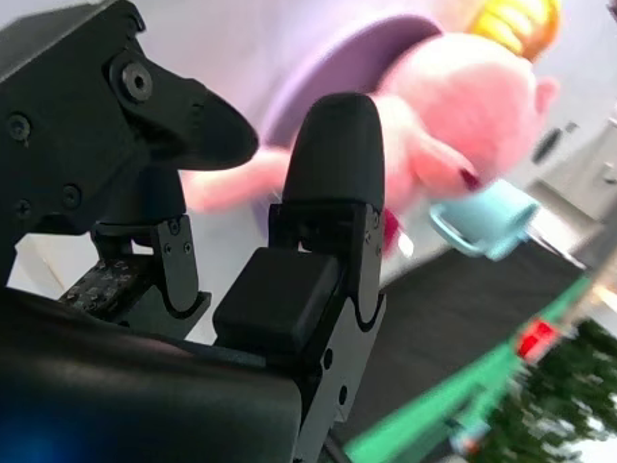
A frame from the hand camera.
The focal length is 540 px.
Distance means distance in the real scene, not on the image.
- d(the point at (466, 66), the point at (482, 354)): 31.0 in
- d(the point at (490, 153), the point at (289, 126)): 5.0 in
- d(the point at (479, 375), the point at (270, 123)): 34.7 in
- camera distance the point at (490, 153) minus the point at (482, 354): -26.4 in
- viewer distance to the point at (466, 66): 12.6 in
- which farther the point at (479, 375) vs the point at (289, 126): The point at (479, 375)
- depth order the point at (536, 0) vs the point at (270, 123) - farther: The point at (536, 0)
